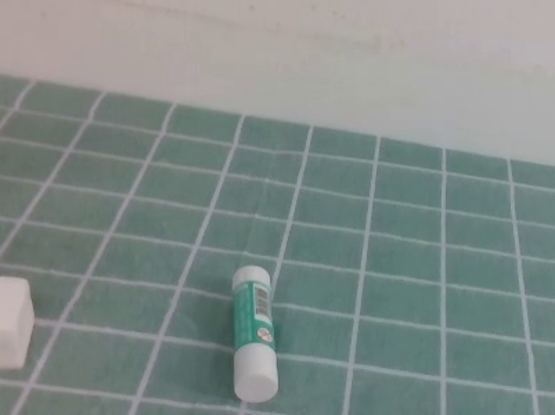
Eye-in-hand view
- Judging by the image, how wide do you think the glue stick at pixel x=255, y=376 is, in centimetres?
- 1.9cm
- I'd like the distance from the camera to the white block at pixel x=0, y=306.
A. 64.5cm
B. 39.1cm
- B
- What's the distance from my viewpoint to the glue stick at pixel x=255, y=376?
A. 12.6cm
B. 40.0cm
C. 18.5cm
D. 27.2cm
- B
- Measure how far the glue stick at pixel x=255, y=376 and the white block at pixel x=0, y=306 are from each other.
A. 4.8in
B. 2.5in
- A
